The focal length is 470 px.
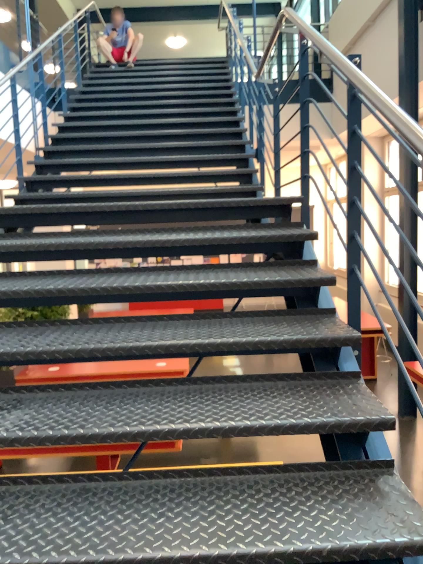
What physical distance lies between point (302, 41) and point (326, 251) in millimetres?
1200

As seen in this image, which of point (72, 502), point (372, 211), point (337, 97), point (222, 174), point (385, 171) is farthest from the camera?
point (222, 174)

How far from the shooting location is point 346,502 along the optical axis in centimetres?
125

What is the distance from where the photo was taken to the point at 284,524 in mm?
1172

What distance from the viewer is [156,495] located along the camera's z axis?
4.24 feet

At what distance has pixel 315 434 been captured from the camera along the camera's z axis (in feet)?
4.59

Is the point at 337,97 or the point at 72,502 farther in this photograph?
the point at 337,97

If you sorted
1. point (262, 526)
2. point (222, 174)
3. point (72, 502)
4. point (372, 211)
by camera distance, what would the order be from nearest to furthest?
point (262, 526)
point (72, 502)
point (372, 211)
point (222, 174)

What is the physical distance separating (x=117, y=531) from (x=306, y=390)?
2.38 feet

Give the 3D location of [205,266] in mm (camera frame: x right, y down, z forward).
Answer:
(-27, -43, 2217)

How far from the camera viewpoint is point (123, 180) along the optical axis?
4.23 meters

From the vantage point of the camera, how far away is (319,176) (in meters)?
2.37

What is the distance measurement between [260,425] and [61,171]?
3.65 m

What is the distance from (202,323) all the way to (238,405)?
1.26ft

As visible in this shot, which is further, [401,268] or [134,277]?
[134,277]

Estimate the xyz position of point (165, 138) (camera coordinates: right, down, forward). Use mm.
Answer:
(-470, -1419, 4906)

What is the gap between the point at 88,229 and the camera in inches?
95.5

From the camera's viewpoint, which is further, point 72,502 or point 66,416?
point 66,416

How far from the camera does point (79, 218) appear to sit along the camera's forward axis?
2.50 meters

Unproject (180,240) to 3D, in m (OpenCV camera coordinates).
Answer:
(-0.15, -0.18, 2.39)

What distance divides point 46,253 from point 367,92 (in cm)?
161

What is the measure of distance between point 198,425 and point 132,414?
0.21 meters

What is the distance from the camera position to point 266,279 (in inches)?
81.6
